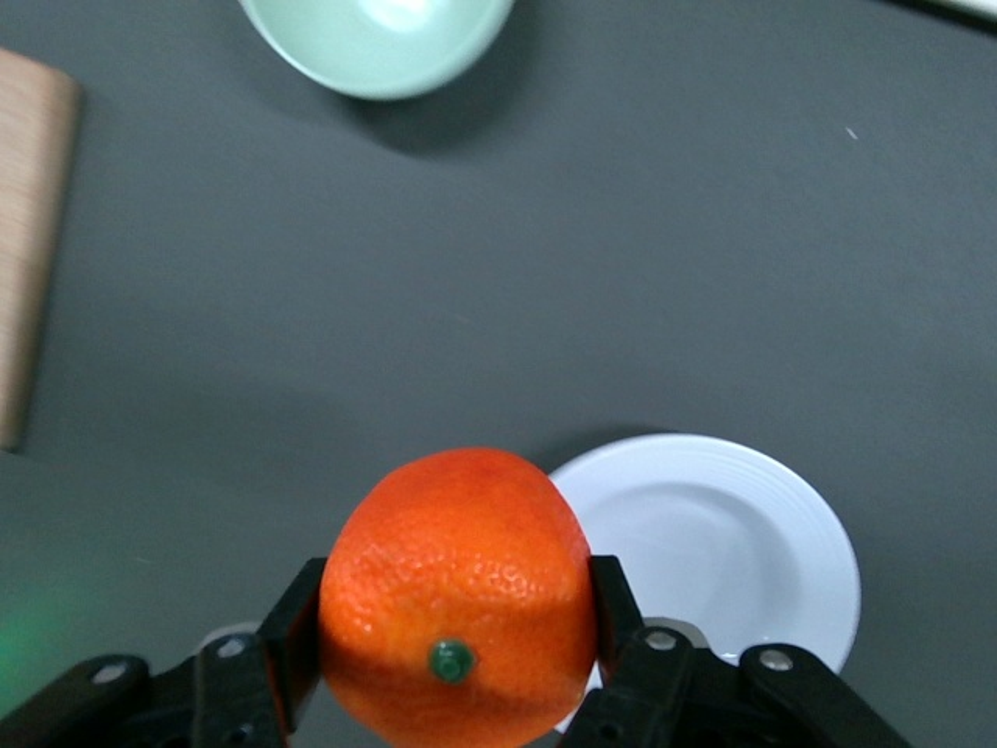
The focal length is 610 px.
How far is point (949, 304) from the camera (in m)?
0.347
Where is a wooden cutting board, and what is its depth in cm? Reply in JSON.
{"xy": [39, 97], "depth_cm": 33.8}
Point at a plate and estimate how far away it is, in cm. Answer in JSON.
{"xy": [728, 544], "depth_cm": 37.6}
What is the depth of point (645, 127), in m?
0.334
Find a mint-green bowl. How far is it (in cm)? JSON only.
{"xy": [365, 47], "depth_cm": 32.0}
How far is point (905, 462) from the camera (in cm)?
36.8
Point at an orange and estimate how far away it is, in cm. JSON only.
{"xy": [458, 614], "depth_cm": 12.0}
